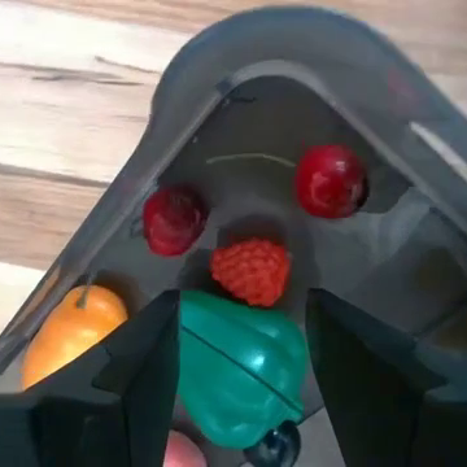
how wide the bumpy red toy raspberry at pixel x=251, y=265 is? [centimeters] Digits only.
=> 2.6
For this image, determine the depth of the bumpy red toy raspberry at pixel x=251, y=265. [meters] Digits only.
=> 0.138
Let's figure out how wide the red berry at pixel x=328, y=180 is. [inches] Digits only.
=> 0.8
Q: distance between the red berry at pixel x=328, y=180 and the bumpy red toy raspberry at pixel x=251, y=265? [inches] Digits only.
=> 1.4
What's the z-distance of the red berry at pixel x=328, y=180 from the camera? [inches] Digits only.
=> 5.0
